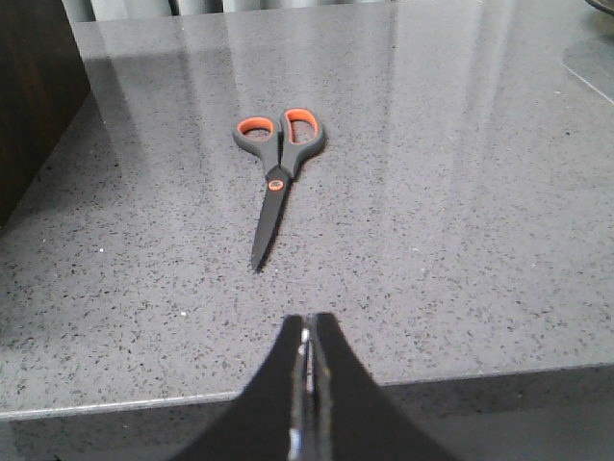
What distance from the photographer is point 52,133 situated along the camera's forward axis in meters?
0.41

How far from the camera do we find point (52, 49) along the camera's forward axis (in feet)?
1.37

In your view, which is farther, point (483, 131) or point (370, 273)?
point (483, 131)

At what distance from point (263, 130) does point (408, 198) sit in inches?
6.19

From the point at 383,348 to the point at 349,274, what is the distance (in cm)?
5.4

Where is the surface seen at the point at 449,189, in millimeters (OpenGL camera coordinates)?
(104, 30, -342)

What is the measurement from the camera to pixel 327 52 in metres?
0.57

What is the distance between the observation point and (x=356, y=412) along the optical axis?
0.07 metres

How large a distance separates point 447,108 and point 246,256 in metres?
0.26

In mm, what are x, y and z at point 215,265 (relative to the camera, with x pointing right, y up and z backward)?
(-57, -21, -294)

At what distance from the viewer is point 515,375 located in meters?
0.23

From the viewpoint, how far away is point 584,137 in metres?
0.39

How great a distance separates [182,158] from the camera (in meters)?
0.39

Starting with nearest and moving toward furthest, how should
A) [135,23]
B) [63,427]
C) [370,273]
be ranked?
[63,427] → [370,273] → [135,23]

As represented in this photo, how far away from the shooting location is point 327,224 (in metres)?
0.32

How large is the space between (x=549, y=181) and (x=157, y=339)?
28.7 centimetres

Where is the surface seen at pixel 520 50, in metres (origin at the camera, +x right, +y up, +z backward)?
(0.246, 0.208, -0.542)

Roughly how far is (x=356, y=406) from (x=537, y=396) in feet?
0.68

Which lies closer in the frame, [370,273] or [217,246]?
[370,273]

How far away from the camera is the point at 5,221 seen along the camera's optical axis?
0.33 m

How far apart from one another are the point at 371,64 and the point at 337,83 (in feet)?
0.22

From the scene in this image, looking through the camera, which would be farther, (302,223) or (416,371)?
(302,223)

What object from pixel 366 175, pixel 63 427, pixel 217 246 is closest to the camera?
pixel 63 427
